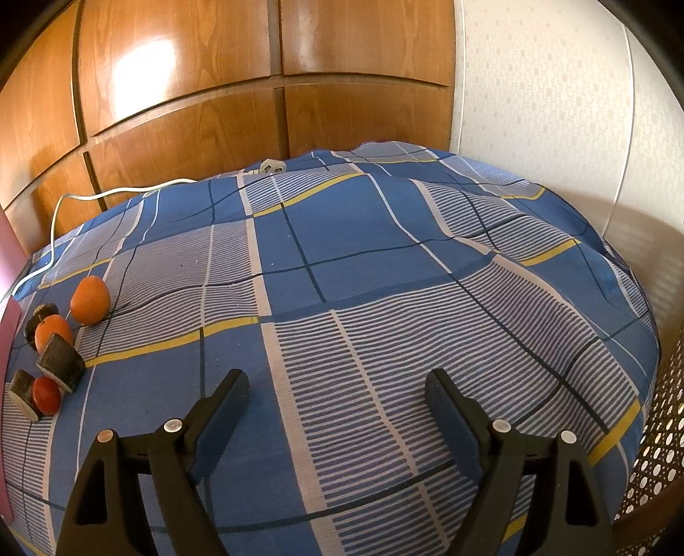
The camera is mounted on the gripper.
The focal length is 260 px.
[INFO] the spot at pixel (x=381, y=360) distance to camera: 12.8 cm
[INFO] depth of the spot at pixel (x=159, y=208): 29.0 cm
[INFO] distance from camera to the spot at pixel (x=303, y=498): 7.7 cm
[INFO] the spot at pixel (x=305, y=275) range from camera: 18.2 cm
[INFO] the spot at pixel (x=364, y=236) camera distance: 21.8 cm
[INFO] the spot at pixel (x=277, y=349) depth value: 13.4 cm
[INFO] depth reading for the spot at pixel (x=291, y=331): 14.4 cm
